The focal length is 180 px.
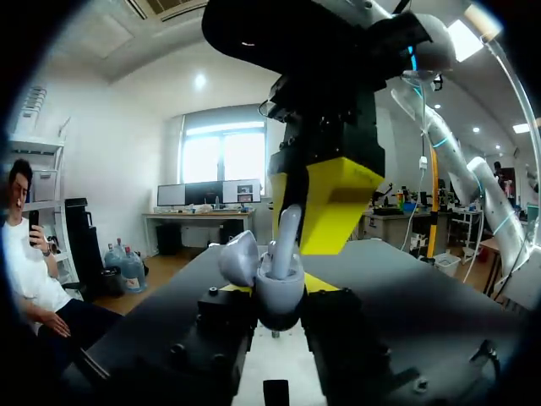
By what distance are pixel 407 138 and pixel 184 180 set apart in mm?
4296

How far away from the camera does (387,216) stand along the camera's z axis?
1310 millimetres

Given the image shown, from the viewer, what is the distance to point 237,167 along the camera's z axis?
2.974 metres

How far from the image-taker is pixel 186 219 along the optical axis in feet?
9.279

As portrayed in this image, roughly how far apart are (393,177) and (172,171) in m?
4.017

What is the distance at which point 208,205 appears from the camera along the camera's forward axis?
218.6cm

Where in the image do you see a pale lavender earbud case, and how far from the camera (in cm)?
[279, 287], 7.3 cm

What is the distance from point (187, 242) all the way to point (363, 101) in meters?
3.345

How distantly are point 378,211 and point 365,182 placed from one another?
5.615ft

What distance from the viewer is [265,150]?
2.905 meters

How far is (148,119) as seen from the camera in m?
2.112

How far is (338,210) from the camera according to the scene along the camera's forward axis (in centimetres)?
6.6

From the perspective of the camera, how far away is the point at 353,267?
1.358 feet

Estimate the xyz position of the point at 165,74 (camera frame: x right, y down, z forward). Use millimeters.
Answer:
(-1486, -1745, 1475)

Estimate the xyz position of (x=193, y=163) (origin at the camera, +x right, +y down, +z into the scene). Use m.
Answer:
(-1.560, -0.800, 2.960)

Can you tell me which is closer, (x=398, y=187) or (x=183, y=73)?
(x=183, y=73)

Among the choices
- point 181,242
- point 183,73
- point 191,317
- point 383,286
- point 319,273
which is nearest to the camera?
point 191,317

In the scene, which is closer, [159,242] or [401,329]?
[401,329]
